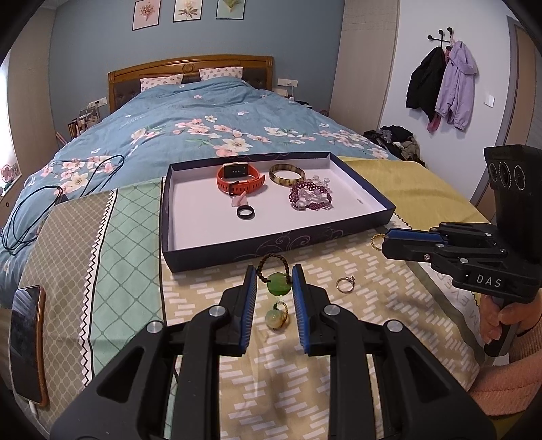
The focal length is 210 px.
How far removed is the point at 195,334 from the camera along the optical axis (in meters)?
0.064

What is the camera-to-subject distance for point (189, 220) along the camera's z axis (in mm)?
248

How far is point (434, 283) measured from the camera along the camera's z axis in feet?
0.654

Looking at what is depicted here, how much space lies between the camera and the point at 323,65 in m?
2.054

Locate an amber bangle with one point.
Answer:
(287,175)

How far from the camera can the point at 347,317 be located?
0.073m

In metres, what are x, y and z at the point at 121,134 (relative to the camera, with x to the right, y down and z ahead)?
(-0.709, -0.390, 0.722)

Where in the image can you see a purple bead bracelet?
(310, 198)

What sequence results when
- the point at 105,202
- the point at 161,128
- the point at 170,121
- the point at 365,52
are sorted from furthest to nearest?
the point at 365,52 → the point at 170,121 → the point at 161,128 → the point at 105,202

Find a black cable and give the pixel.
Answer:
(51, 196)

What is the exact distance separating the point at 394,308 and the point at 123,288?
27.7 cm

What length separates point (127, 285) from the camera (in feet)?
0.541

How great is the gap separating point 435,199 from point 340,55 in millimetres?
2614

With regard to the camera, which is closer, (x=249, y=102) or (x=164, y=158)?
(x=164, y=158)

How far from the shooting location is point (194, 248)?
0.578ft

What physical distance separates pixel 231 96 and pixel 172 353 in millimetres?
1773

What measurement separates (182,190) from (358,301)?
11.02 inches

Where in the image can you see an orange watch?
(241, 178)

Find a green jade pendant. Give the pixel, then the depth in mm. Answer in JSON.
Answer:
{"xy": [278, 285], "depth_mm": 129}

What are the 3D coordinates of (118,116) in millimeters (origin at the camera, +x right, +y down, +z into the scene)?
(-1082, -713, 1028)

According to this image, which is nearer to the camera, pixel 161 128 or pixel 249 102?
pixel 161 128

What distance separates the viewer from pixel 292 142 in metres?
0.739

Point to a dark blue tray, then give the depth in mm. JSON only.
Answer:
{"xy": [271, 244], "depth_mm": 211}
